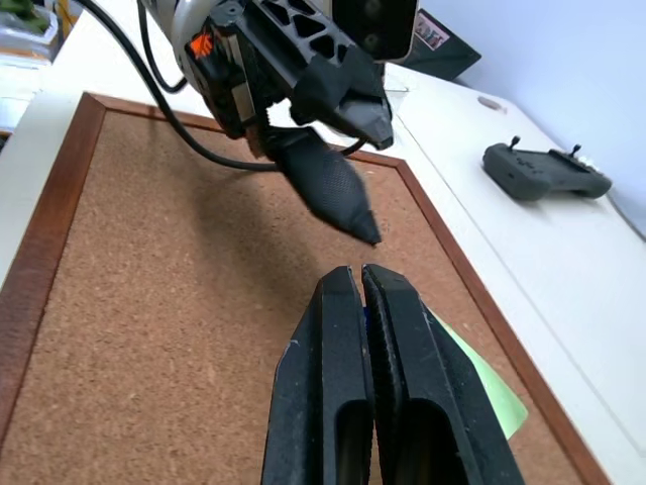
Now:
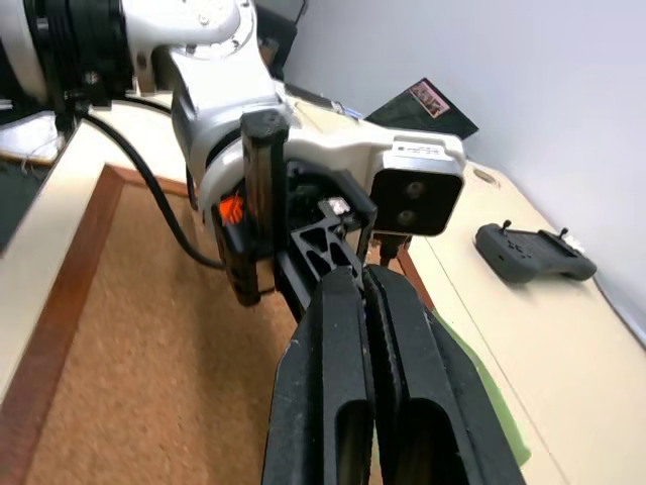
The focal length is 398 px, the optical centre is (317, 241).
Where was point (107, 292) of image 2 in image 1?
[96, 210]
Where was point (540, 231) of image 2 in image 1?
[550, 151]
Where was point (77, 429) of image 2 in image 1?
[74, 334]
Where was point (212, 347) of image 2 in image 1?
[211, 258]
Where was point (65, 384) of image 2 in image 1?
[58, 293]
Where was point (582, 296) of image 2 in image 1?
[597, 213]
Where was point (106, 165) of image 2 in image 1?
[85, 93]
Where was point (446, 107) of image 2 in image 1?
[446, 37]
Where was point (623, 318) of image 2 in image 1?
[639, 233]
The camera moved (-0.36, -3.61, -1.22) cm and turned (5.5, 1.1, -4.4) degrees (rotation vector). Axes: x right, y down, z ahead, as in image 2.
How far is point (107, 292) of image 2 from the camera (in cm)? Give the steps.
Same point in image 1: (96, 210)
Lens distortion: small
Without the rotation = (96, 210) rotated by (-5.5, -1.1, 4.4) degrees = (89, 231)
Parallax in y = 231 − 292 = -61 px
Pixels from centre = 231 − 241 = -10 px
Depth = (focal length × move down − pixels from centre × move ahead) ÷ parallax = (398 × (-3.61) − (-10) × (-1.22)) ÷ (-61) = (-1436.78 − 12.2) ÷ (-61) = -1448.98 ÷ (-61) = 23.8 cm
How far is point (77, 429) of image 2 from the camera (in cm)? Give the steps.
Same point in image 1: (74, 334)
Lens distortion: small
Without the rotation = (74, 334) rotated by (-5.5, -1.1, 4.4) degrees = (49, 357)
Parallax in y = 357 − 429 = -72 px
Pixels from centre = 357 − 241 = 116 px
Depth = (focal length × move down − pixels from centre × move ahead) ÷ parallax = (398 × (-3.61) − 116 × (-1.22)) ÷ (-72) = (-1436.78 − (-141.52)) ÷ (-72) = -1295.26 ÷ (-72) = 18.0 cm
